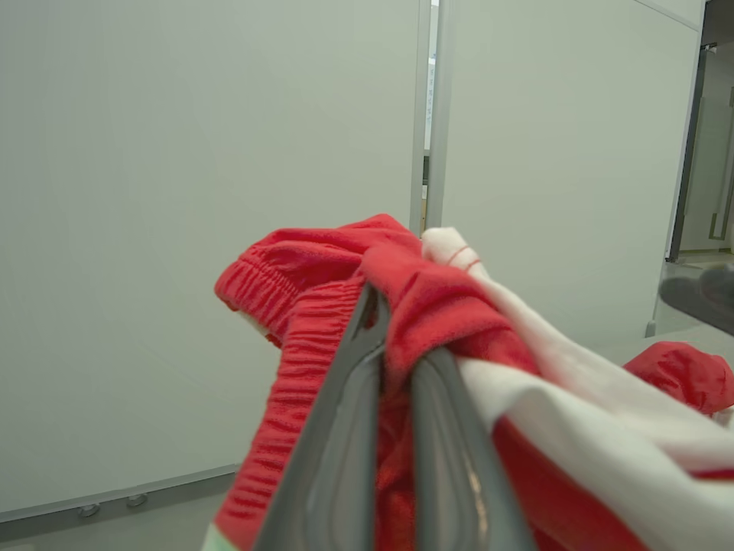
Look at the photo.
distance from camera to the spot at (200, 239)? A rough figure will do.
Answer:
Approx. 69 centimetres.
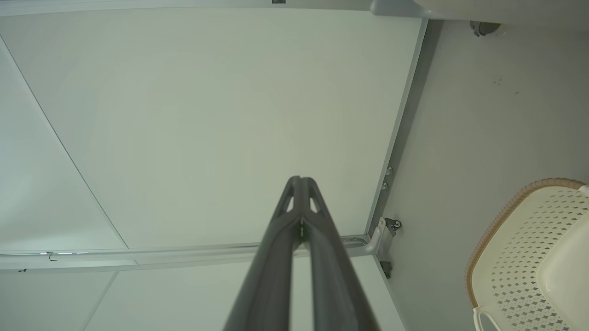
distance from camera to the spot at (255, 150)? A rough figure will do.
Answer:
Approx. 82 centimetres.
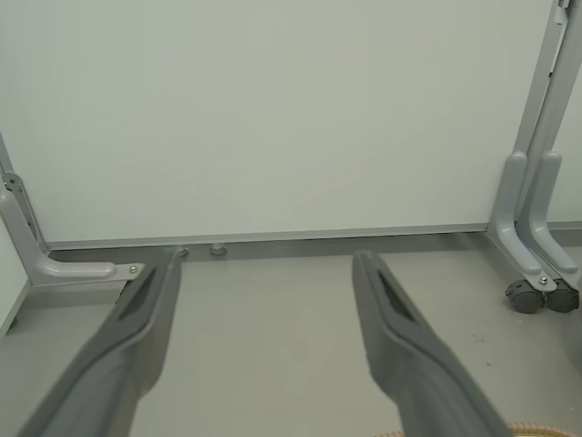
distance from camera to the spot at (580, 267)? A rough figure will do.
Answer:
Approx. 86 centimetres.
